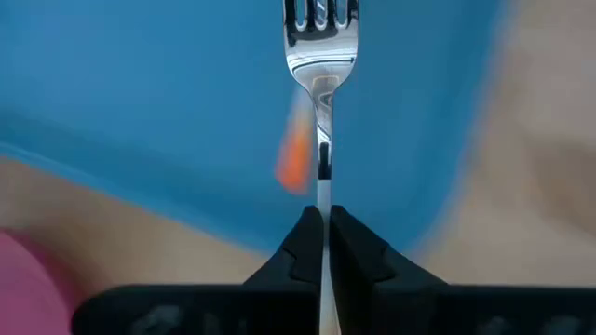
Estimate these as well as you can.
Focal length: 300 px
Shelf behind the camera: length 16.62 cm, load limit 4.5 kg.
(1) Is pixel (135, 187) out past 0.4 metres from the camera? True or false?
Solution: False
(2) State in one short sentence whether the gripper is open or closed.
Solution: The gripper is closed around a handle.
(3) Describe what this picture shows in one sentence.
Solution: A black gripper holds a silver fork with a white handle above a blurry blue tray-like object on a tan surface, with an orange and white item behind the fork and part of a pink object at the lower left.
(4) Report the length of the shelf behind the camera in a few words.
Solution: 16.62 cm
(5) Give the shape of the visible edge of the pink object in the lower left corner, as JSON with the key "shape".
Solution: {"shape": "curved"}
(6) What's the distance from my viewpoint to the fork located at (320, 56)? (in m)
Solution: Around 0.098 metres
